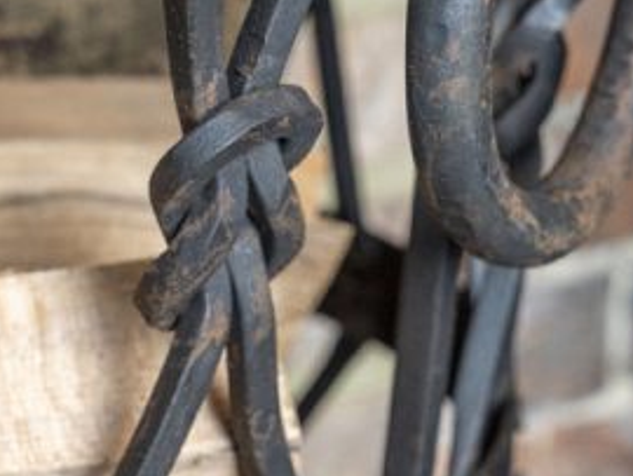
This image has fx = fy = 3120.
longest dimension the forged iron knot at 223,202
Round it.
5 centimetres
